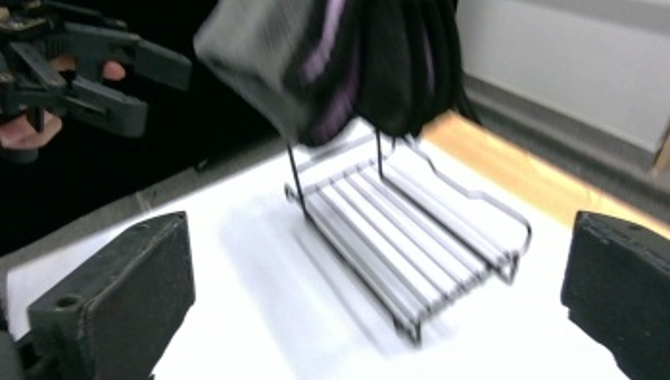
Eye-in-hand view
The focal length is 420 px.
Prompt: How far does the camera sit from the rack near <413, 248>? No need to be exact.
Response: 41cm

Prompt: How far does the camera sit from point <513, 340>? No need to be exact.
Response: 33cm

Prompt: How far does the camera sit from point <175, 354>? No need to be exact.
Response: 36cm

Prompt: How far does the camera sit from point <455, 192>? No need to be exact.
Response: 47cm

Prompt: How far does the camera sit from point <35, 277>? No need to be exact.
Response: 45cm

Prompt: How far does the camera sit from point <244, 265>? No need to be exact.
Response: 43cm

